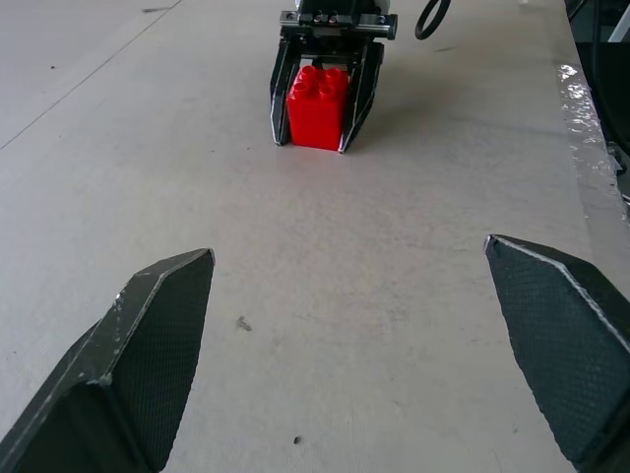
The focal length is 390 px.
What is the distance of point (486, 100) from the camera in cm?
27.9

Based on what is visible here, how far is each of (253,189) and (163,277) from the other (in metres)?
0.158

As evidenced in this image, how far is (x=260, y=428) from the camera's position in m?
0.145

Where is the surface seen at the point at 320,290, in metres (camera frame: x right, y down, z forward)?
(0.003, 0.025, 0.183)

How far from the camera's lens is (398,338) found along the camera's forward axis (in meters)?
0.166

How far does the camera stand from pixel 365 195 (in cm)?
22.2

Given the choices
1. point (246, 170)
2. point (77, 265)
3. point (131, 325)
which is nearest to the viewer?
point (131, 325)

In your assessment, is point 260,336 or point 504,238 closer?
point 504,238

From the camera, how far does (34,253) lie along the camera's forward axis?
20.3 centimetres

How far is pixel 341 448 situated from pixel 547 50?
353mm

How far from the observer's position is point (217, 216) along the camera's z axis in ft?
0.707

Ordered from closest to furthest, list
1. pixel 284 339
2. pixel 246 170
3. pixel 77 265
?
pixel 284 339 < pixel 77 265 < pixel 246 170

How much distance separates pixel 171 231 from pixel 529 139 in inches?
8.93

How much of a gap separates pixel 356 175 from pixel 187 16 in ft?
0.964

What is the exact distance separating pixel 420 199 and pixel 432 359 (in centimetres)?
9.3

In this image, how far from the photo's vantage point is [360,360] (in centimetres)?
16.1

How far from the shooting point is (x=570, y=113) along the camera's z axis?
0.876 feet

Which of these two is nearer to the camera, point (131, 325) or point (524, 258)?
point (131, 325)

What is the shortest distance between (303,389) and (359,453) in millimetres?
31

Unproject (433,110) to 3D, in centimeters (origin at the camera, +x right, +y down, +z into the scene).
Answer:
(8.3, -8.9, 27.2)

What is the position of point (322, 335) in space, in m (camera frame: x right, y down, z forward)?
(0.003, 0.042, 0.168)

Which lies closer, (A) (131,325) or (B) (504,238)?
(A) (131,325)

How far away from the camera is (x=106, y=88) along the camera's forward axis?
31.0 centimetres
